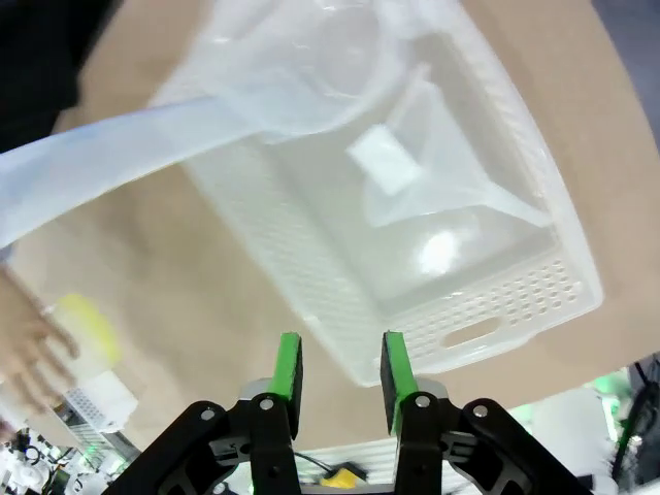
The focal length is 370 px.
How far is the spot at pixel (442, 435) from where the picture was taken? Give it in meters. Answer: 0.099 meters.
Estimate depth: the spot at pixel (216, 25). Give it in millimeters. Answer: 275 millimeters.
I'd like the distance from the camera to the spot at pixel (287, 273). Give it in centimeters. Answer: 29.0 centimeters.
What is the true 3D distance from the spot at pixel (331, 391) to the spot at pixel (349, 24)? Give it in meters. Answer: 0.399 meters.
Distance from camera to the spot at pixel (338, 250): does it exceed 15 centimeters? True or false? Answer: True.
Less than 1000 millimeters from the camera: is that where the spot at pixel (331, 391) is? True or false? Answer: True.
